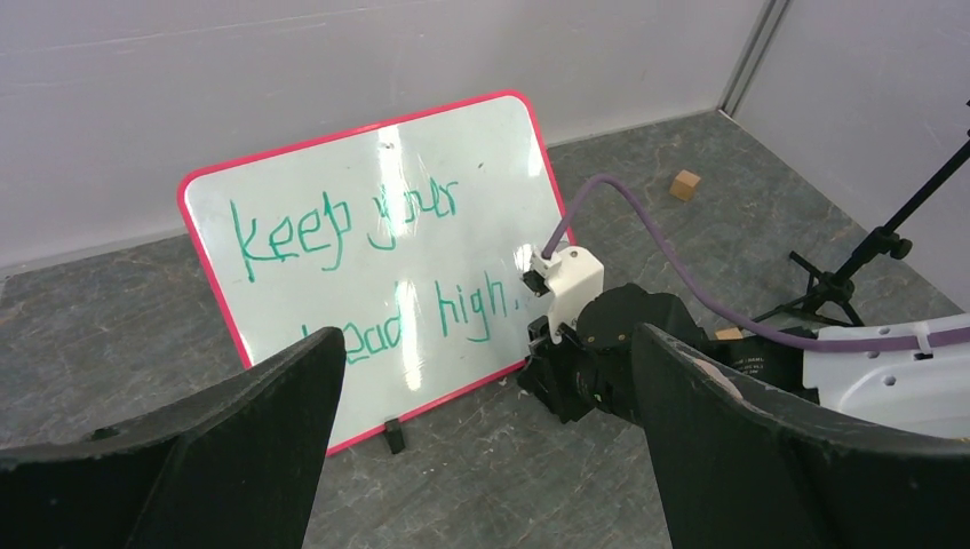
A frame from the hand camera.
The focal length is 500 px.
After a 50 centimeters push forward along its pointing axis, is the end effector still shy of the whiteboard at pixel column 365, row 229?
No

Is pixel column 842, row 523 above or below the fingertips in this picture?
Below

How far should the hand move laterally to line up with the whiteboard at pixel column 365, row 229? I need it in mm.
Left 117 millimeters

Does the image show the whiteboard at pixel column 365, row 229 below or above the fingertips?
Above

